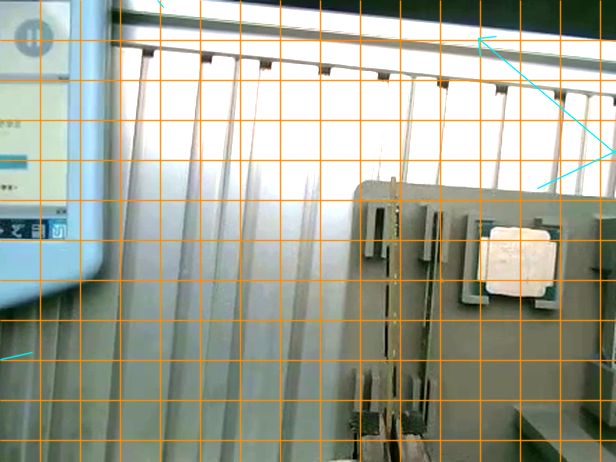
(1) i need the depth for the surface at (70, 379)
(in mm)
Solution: 380mm
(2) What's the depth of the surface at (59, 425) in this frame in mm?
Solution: 381mm
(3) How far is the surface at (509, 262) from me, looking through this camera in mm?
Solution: 341mm
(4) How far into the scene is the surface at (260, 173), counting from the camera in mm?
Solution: 373mm
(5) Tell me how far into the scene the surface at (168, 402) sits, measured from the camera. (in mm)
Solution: 375mm
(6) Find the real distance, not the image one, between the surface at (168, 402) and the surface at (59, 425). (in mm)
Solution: 77mm
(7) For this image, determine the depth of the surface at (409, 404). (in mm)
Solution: 353mm
